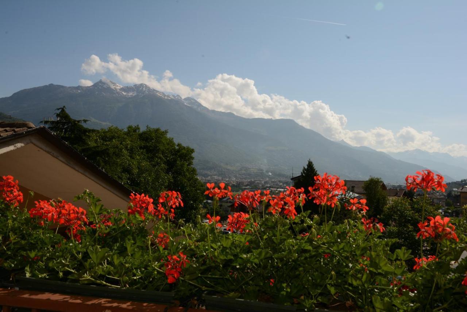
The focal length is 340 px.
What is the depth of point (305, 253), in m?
0.695
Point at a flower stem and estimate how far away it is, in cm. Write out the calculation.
Position in the image: (422, 222)
Opposite edges: (420, 257), (424, 190)
Size in pixels = √((424 - 420)² + (257 - 190)²) = 67 px
True size ≈ 14.2 cm
Depth = focal length × true size / size in pixels = 340 × 14.2 / 67 = 72.1 cm
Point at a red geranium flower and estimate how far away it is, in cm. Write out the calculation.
Position in the image: (61, 215)
Opposite edges: (35, 205), (85, 225)
Size in pixels = √((85 - 35)² + (225 - 205)²) = 54 px
True size ≈ 12.4 cm
Depth = focal length × true size / size in pixels = 340 × 12.4 / 54 = 78.1 cm
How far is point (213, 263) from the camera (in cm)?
70.4
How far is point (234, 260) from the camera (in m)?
0.699
